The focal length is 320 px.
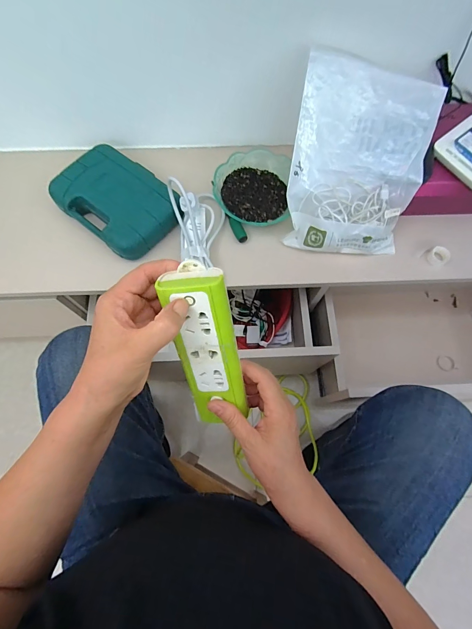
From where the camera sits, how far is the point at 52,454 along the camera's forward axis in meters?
0.25

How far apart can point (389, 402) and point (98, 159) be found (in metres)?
0.70

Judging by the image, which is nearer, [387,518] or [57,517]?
[57,517]

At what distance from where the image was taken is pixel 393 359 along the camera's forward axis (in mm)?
842

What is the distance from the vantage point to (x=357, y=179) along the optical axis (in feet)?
1.85

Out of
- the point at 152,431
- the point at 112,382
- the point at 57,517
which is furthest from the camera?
the point at 152,431

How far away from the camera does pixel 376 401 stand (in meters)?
0.50

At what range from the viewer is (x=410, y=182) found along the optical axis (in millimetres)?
567

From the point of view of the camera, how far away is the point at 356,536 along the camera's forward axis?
12.67 inches

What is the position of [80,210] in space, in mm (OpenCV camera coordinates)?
(-313, -210, 637)

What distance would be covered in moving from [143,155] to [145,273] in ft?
1.80

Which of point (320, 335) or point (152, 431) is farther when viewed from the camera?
point (320, 335)

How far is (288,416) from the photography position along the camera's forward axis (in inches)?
12.09

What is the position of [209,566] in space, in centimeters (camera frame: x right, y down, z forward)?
(-3.2, 30.1, 37.9)

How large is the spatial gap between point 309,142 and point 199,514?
1.982 feet

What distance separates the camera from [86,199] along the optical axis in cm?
61.5

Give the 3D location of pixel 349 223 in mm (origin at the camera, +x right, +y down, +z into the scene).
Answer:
(209, -168, 586)

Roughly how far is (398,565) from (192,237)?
586 mm

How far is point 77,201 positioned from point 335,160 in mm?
496

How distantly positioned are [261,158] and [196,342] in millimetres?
546

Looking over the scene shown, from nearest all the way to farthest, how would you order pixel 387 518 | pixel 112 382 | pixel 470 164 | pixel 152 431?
pixel 112 382 → pixel 387 518 → pixel 152 431 → pixel 470 164

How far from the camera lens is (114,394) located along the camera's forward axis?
0.25m

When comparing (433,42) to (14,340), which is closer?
(433,42)
